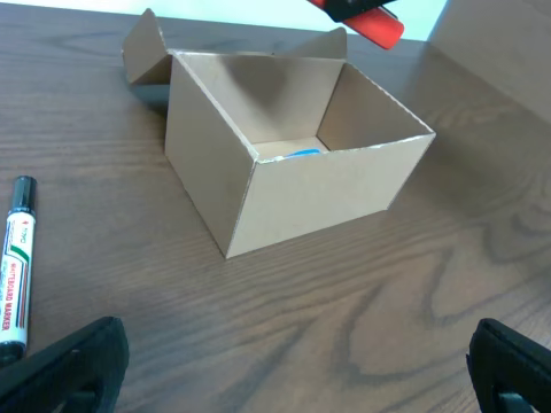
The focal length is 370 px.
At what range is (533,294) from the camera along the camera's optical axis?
0.360 metres

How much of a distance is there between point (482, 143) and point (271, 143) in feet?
1.272

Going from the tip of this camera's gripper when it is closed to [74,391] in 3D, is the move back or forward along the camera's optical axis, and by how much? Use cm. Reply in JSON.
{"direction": "back", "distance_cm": 1.7}

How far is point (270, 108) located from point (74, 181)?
19.5cm

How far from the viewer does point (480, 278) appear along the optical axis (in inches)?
14.04

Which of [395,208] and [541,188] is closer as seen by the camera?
[395,208]

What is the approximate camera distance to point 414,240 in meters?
0.371

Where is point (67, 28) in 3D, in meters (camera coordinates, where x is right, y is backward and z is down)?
(-0.264, -0.484, -0.227)

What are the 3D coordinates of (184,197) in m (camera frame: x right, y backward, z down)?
(-0.078, -0.327, -0.007)

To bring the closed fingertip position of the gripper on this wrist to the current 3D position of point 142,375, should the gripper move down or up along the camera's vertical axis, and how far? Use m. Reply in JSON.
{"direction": "down", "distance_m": 0.064}

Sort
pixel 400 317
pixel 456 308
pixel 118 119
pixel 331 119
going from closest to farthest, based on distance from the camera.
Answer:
pixel 400 317
pixel 456 308
pixel 118 119
pixel 331 119

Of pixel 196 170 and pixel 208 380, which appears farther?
pixel 196 170

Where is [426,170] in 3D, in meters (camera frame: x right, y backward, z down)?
(0.198, -0.478, -0.047)

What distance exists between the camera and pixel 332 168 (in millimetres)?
269

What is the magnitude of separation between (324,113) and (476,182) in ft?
0.781

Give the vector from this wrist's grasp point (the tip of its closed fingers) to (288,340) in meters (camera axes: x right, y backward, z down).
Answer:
(0.005, -0.161, 0.058)

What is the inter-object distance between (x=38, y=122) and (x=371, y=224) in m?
0.324

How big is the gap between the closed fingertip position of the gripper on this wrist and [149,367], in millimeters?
160

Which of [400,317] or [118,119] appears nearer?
[400,317]

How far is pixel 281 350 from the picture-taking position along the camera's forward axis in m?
0.250

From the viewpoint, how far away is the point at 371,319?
0.287 metres

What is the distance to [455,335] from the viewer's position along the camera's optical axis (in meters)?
0.297

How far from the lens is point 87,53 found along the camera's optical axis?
45.2cm

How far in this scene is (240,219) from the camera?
263 mm

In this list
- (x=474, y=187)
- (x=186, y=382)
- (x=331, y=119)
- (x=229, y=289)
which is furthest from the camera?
(x=474, y=187)

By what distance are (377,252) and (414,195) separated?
123 millimetres

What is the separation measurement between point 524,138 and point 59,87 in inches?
29.19
